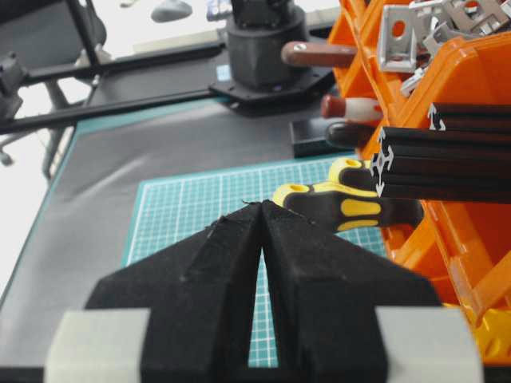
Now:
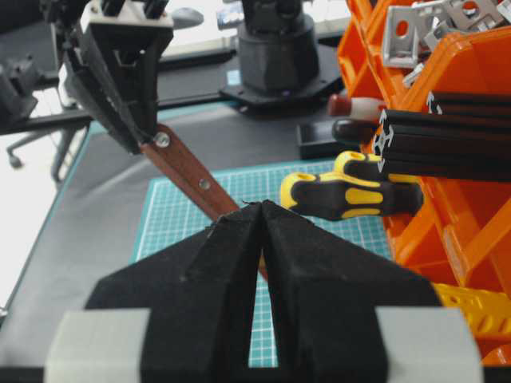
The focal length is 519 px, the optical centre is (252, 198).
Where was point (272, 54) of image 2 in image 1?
[263, 48]
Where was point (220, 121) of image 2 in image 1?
[211, 118]
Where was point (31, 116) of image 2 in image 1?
[16, 116]
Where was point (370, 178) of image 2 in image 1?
[367, 187]
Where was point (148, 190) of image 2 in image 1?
[137, 193]
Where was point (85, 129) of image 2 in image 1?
[72, 129]
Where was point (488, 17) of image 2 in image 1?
[492, 18]
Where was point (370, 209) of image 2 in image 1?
[368, 220]
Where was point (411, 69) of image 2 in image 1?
[409, 73]
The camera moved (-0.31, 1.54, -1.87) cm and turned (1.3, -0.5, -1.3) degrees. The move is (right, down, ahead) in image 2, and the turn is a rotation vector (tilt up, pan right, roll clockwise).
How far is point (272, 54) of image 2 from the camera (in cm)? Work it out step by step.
Same point in image 1: (263, 48)
Lens distortion: small
With the camera's turn undone = (263, 48) rotated by (-1.3, 0.5, 1.3) degrees = (271, 61)
Disparity in y = 61 − 54 = 7 px, too small to triangulate
Depth by eye ≈ 71.1 cm
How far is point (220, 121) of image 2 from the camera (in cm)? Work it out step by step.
Same point in image 1: (211, 118)
Lens distortion: small
With the camera's turn undone = (211, 118) rotated by (-1.3, 0.5, 1.3) degrees = (217, 129)
Disparity in y = 129 − 121 = 8 px, too small to triangulate
Depth by eye ≈ 73.8 cm
